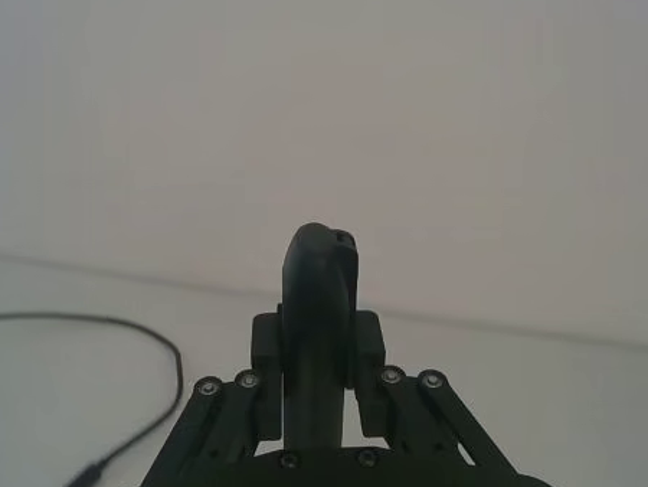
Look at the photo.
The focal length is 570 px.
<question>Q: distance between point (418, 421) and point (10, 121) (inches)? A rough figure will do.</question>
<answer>24 inches</answer>
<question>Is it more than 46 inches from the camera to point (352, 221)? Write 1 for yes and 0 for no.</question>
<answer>0</answer>
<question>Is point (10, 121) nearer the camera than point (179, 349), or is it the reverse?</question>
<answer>point (179, 349)</answer>
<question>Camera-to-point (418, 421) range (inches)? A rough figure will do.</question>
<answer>5 inches</answer>
